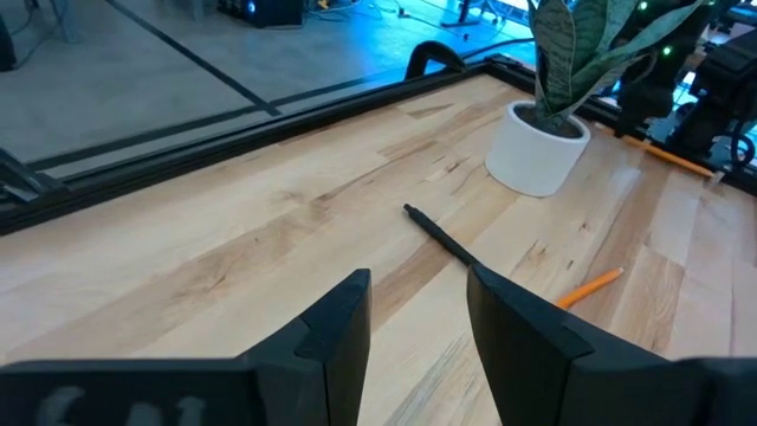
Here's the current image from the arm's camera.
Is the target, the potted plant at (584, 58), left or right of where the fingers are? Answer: right
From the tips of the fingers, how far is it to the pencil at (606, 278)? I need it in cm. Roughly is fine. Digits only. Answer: 32
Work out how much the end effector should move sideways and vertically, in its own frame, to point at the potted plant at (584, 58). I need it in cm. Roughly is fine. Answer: right 19 / up 7
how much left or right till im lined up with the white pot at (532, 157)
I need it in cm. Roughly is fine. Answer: right 15
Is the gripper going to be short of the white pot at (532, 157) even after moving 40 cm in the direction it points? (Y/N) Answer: N
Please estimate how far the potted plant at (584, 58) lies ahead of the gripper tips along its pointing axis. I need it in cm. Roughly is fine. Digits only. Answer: 31
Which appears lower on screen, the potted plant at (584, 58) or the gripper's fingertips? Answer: the gripper's fingertips
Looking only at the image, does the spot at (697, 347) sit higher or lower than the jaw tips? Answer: lower
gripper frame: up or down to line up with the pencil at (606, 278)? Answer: down
